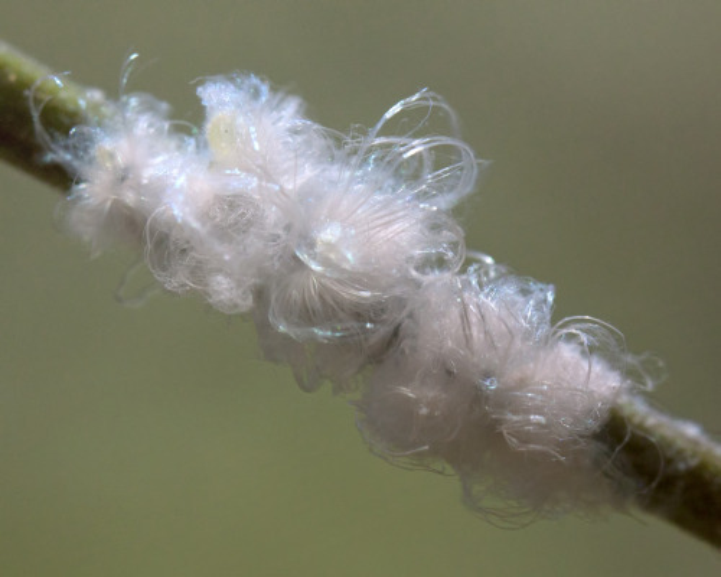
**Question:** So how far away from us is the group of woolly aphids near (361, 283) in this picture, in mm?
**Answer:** ~34 mm

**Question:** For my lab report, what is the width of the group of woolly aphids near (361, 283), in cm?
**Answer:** ~1.0 cm

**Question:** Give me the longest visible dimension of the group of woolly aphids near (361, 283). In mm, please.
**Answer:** ~22 mm

